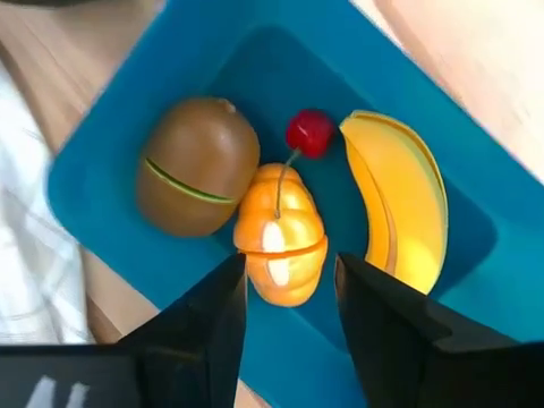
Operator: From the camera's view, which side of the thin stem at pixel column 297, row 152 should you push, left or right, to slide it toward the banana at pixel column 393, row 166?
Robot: left
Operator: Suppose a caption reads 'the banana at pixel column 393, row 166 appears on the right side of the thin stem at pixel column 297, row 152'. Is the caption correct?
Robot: yes
